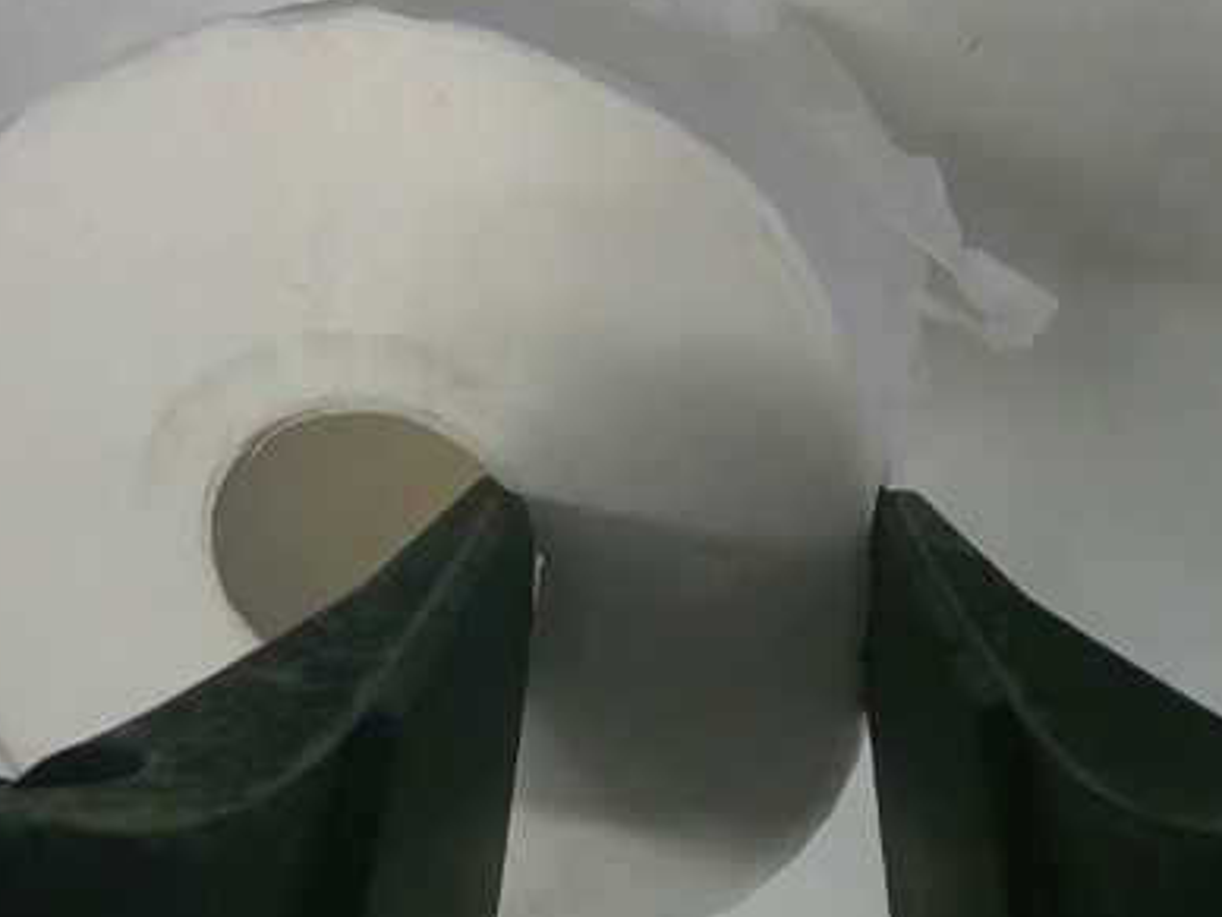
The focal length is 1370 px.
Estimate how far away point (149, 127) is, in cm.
13.1
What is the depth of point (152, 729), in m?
0.079
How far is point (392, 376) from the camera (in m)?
0.135
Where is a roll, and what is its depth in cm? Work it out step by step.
Location: (458, 225)
Edge pixels: (234, 23), (709, 916)
Apparent size = √((709 - 234)² + (916 - 23)²) = 1011 px
Actual size ≈ 10.5 cm
Distance = focal length × actual size / apparent size = 1370 × 10.5 / 1011 = 14.2 cm
